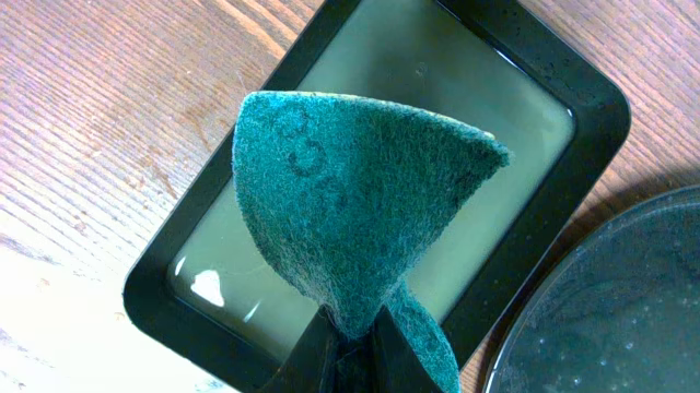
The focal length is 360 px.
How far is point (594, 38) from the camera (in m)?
0.25
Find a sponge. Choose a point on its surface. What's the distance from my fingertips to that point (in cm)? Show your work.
Where the fingertips would meet: at (349, 322), depth ~ 9.5 cm
Sponge: at (361, 169), depth ~ 7.4 cm
Forward = object depth - fingertip depth = 7.4 - 9.5 = -2.1 cm
Right of the fingertips ~ 0.3 cm
Down from the fingertips ~ -3.9 cm
Distance = sqrt(forward**2 + right**2 + down**2) = sqrt((-2.1)**2 + 0.3**2 + (-3.9)**2) = 4.4 cm
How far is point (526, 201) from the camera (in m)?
0.25
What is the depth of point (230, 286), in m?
0.23
